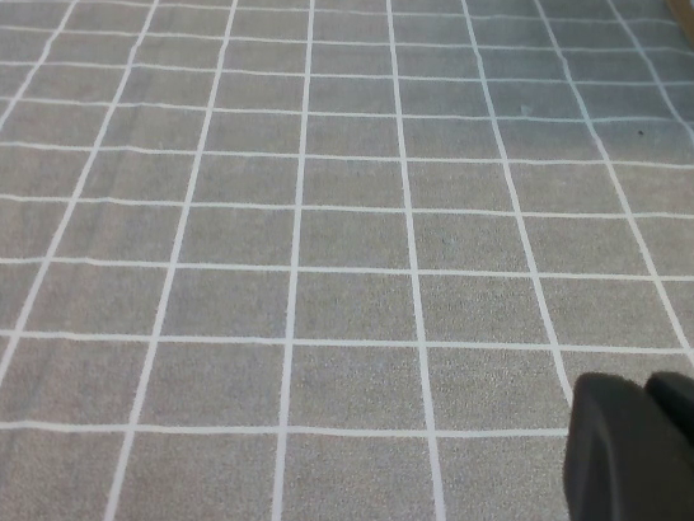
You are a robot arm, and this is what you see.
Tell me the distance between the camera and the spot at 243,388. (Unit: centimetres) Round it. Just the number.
26

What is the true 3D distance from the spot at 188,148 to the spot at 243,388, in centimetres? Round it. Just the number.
15

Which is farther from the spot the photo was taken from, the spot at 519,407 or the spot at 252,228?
spot at 252,228

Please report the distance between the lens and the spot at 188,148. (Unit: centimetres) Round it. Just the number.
37

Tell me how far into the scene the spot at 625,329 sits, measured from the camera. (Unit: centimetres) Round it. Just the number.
29

